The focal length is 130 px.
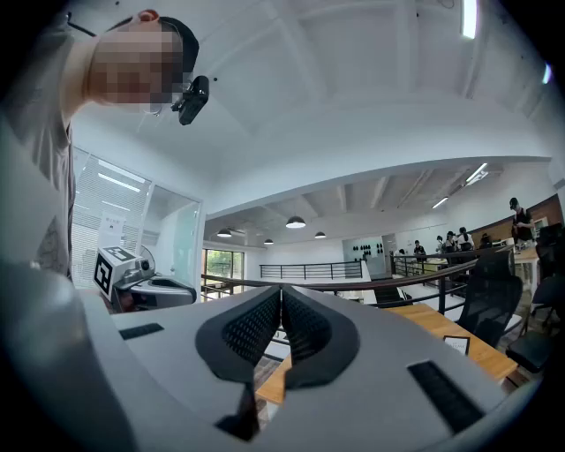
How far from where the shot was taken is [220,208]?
7.183ft

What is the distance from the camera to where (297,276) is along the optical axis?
6561 millimetres

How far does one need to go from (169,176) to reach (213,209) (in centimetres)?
97.8

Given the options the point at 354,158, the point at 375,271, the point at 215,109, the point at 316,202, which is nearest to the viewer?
the point at 354,158

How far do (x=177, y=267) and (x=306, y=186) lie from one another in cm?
272.8

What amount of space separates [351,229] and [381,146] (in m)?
5.496

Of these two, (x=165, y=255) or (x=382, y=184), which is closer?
(x=165, y=255)

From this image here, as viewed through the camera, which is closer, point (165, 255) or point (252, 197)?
point (252, 197)

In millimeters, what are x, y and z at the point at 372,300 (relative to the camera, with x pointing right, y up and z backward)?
(2597, -2258, -3144)

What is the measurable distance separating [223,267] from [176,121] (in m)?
6.118

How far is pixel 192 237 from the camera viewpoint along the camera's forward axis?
6.767ft

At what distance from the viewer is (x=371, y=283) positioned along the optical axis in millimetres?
1072

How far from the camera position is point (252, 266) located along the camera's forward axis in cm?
720.7

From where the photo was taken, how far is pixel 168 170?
5.878 feet

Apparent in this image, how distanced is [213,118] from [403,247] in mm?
8392

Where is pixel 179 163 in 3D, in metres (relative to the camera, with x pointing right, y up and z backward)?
(-1.908, 1.100, -1.989)

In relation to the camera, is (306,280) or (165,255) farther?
(306,280)

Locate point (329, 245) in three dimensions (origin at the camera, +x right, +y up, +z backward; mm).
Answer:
(2294, -1113, -6287)

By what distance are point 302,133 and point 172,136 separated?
2.506 meters

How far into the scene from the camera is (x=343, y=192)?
14.850 ft

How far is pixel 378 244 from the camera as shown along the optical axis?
20.189 ft

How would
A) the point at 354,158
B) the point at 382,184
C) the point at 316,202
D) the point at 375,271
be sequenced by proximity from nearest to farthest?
1. the point at 354,158
2. the point at 382,184
3. the point at 316,202
4. the point at 375,271

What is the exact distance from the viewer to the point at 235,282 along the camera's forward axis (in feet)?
5.726
